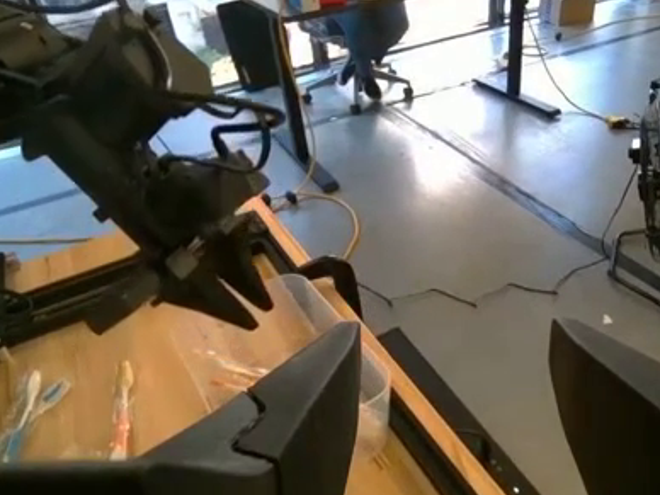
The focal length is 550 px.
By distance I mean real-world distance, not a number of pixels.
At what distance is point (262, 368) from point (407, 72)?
3.54m

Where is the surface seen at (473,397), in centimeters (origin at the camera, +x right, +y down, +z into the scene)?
(42.0, 43.6, 156.2)

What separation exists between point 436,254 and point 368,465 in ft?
5.62

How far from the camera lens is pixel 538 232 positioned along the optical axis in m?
2.16

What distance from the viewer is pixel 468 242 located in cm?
217.1

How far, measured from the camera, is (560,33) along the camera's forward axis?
14.015ft

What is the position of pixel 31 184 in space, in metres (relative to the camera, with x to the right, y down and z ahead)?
(-1.535, -0.329, 3.114)

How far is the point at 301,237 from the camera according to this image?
2.40 meters

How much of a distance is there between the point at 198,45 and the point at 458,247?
2.50 metres

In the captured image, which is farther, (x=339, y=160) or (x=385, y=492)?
(x=339, y=160)

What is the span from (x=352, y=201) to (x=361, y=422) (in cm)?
214.4

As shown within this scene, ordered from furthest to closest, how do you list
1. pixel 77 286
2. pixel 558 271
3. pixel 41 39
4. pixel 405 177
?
pixel 405 177 > pixel 558 271 > pixel 77 286 > pixel 41 39

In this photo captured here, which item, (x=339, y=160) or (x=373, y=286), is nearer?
(x=373, y=286)

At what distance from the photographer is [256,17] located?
3483 millimetres

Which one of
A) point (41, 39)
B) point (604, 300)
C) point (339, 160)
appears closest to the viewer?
point (41, 39)

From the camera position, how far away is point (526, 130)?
2.93 meters

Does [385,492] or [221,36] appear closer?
[385,492]

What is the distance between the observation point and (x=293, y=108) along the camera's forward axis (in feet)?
8.97

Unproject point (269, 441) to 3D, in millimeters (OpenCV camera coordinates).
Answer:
(-6, 21, 63)

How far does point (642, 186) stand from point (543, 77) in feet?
6.96

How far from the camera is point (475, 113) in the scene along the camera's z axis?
10.457ft

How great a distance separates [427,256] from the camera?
2.15m

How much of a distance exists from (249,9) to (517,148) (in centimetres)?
188.1
